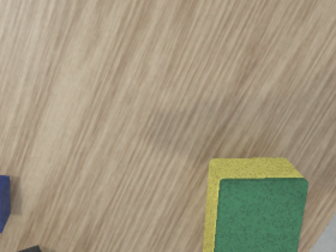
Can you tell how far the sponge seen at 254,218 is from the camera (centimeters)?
27.5 centimeters.

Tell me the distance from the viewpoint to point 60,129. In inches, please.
10.6 inches from the camera.

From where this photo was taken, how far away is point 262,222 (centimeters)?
I'd estimate 27.7 centimeters.

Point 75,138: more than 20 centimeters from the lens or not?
Yes

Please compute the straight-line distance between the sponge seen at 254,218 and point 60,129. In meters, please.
Straight line: 0.151 meters.

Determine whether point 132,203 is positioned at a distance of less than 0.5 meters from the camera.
Yes

